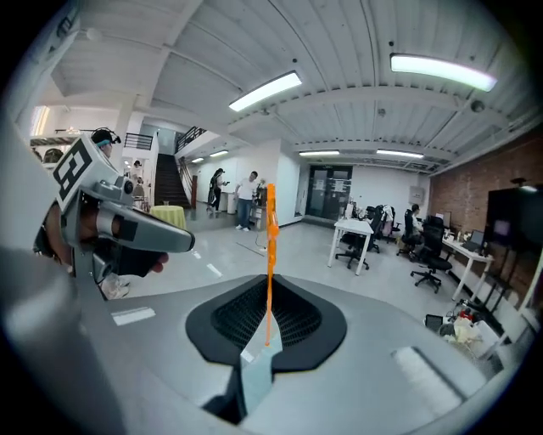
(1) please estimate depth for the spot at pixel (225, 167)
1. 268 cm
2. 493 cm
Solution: 2
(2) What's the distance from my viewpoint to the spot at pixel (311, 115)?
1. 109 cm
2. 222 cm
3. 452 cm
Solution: 2
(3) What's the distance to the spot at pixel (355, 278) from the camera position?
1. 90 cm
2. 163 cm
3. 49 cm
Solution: 2
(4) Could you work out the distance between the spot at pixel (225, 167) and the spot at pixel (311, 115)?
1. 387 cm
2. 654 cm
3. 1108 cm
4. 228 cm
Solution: 1
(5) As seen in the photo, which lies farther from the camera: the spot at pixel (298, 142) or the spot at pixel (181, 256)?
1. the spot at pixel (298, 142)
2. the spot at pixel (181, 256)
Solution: 1
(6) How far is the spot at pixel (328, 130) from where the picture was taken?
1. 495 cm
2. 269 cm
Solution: 2
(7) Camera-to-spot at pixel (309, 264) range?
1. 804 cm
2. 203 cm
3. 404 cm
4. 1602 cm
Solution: 2
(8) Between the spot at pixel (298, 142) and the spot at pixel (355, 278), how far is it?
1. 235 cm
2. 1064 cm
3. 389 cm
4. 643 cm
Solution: 3
